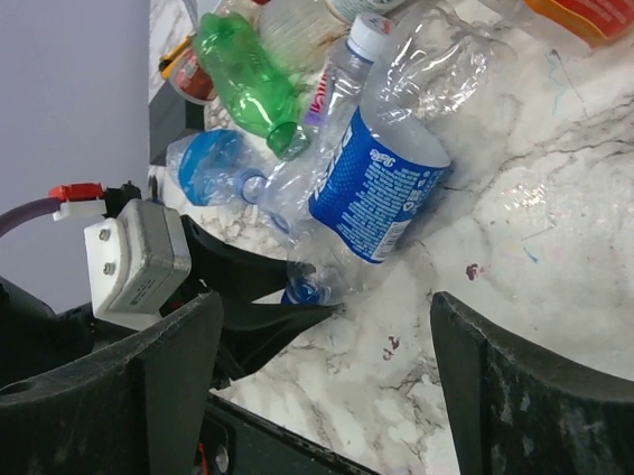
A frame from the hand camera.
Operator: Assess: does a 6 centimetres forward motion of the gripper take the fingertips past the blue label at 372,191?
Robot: no
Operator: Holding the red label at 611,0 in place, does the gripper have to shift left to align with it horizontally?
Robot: no
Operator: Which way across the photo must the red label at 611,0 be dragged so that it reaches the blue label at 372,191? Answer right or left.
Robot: left
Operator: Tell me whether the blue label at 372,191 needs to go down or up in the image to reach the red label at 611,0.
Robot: up
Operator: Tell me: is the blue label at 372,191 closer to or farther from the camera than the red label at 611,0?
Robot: farther
